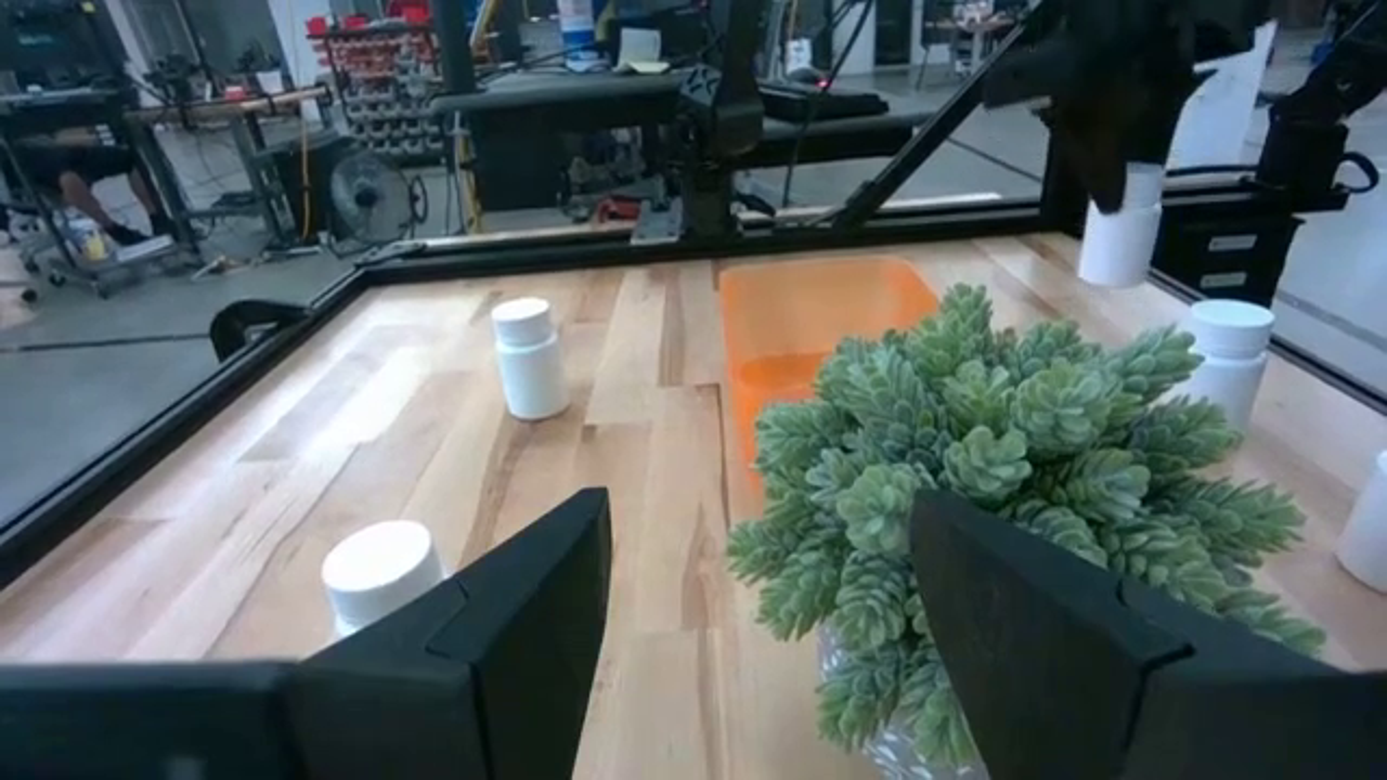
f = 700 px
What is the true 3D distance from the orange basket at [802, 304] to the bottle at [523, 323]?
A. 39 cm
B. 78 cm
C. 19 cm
C
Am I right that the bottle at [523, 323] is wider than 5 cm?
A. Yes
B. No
B
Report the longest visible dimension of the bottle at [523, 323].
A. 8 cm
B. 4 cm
A
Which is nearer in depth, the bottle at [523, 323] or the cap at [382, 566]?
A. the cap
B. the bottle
A
